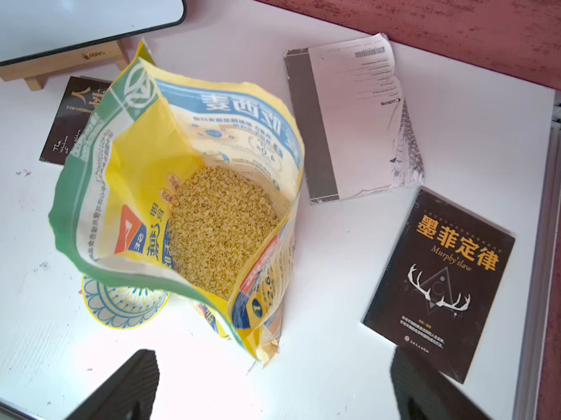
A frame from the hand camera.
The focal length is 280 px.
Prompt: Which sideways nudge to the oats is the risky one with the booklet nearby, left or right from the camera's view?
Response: Right

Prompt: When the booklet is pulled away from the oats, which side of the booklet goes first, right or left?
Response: Right

